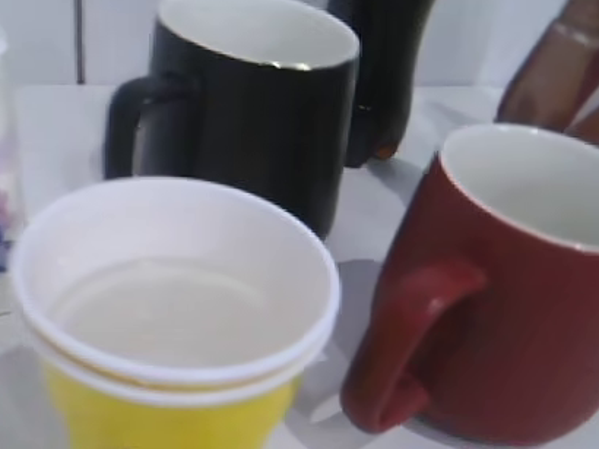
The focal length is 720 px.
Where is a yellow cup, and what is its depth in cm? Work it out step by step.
Location: (195, 424)
Edge pixels: (54, 401), (334, 313)
Size in the image = sqrt((334 - 54)^2 + (401 - 313)^2) = 294 px
Actual size: about 6.2 cm
Distance = focal length * actual size / size in the image = 720 * 6.2 / 294 = 15.2 cm
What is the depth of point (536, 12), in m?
0.50
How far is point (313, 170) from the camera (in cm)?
28.9
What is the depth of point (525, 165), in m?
0.26
